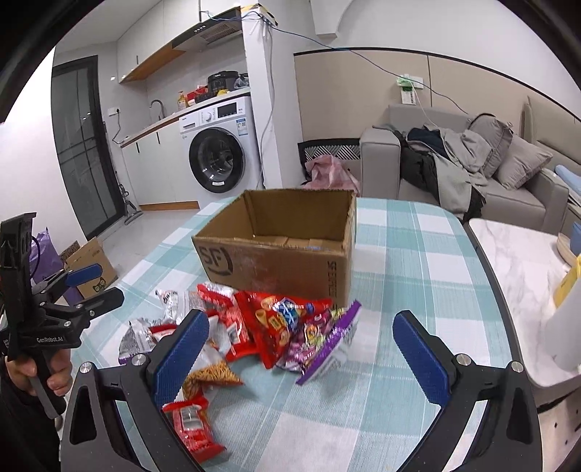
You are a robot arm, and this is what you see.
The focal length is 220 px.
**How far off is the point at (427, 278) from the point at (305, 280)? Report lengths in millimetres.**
219 millimetres

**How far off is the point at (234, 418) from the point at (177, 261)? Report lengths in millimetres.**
362 millimetres

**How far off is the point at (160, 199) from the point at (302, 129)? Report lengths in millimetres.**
1947 millimetres

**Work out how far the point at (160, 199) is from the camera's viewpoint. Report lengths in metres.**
2.381 metres

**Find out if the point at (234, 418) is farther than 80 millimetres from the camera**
Yes

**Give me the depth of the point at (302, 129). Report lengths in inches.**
87.2 inches

